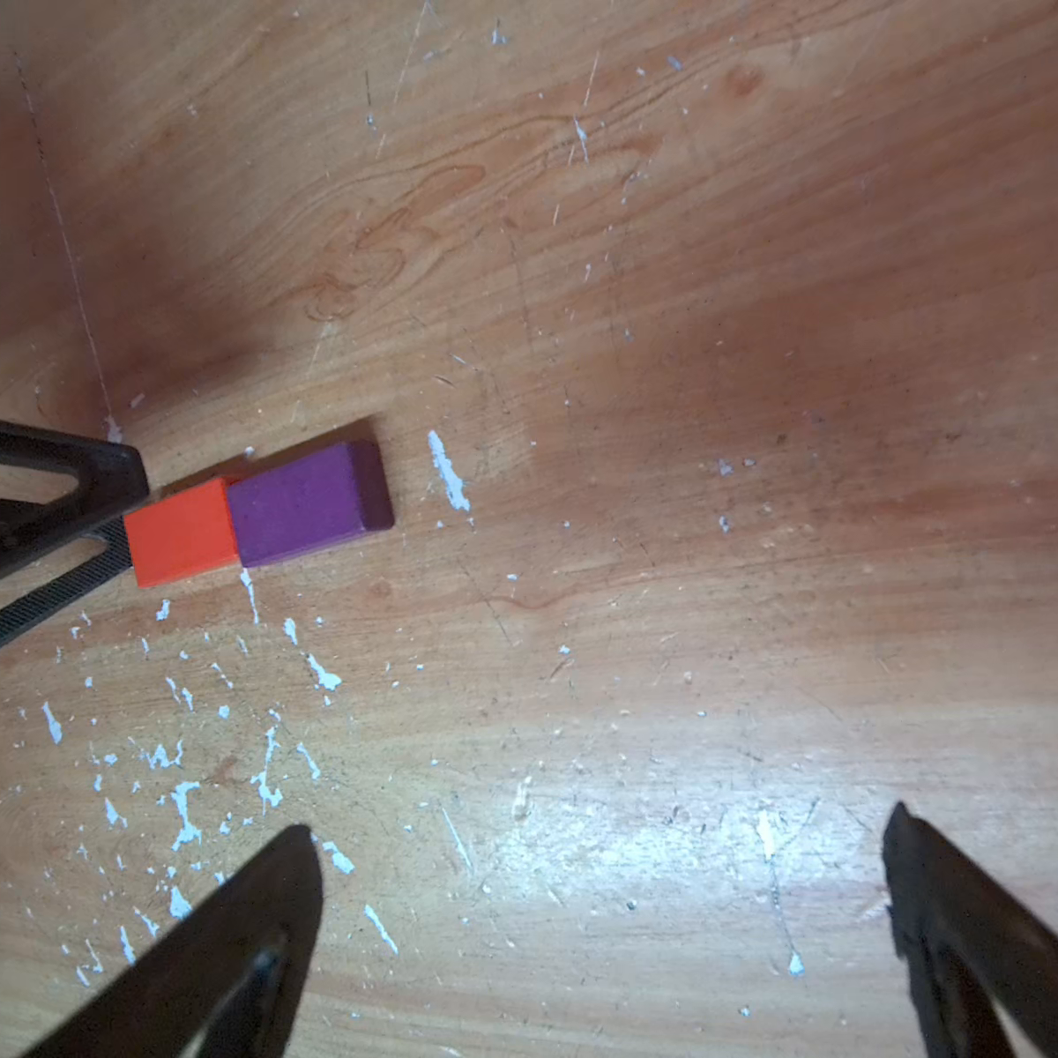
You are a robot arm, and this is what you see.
Based on the photo, is the purple block @ (318, 501) too wide to grip with fingers that open to 5.9 centimeters?
Options: Yes | No
Answer: No
As the camera sees it, how much left or right, up or down, and forward or back does the orange-red block @ (183, 545) need to travel to get to the purple block @ (318, 501)?
Options: 6.3 centimeters to the right, 1.5 centimeters up, 2.5 centimeters back | 6.3 centimeters to the left, 1.5 centimeters up, 2.5 centimeters back
Answer: 6.3 centimeters to the right, 1.5 centimeters up, 2.5 centimeters back
